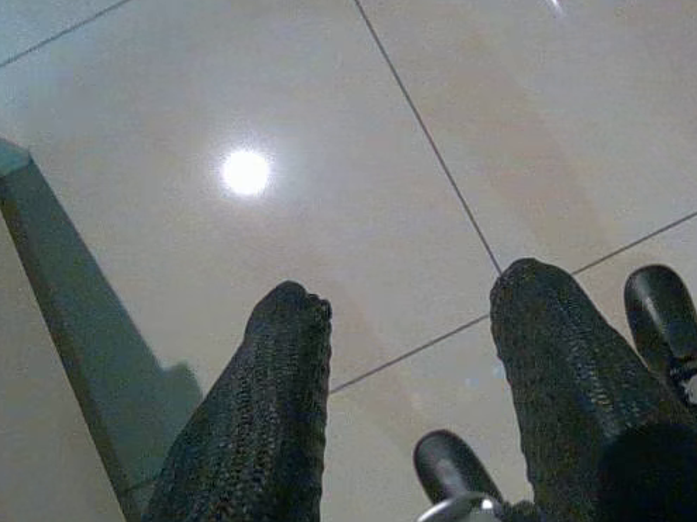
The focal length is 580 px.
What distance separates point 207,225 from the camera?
2.401 ft

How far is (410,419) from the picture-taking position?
680 mm

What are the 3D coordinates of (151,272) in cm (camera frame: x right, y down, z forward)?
(-24.8, 1.4, 73.4)

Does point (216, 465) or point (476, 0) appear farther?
point (476, 0)

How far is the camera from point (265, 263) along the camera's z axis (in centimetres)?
72.1

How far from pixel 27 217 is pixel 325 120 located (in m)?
0.409

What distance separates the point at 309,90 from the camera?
0.736 meters

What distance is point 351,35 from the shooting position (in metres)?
0.737

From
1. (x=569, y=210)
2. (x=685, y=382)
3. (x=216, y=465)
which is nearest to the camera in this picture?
(x=216, y=465)

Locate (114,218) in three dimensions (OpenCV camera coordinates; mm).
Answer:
(-298, -54, 745)

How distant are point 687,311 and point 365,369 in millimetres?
377

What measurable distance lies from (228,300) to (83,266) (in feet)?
0.641

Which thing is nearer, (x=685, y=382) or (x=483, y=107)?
(x=685, y=382)

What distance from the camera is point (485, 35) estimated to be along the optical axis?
28.36 inches

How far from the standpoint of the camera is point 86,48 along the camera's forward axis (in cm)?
75.9

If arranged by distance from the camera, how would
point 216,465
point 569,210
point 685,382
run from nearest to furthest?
point 216,465
point 685,382
point 569,210

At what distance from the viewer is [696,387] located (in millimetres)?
543

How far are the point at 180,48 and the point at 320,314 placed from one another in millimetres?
750

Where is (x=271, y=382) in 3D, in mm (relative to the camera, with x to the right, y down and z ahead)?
(-10, 15, 71)

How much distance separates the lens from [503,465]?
2.170 feet

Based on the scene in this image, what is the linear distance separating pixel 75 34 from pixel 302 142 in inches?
13.12

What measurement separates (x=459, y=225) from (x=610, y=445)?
0.650 meters

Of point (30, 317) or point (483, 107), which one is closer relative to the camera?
point (30, 317)
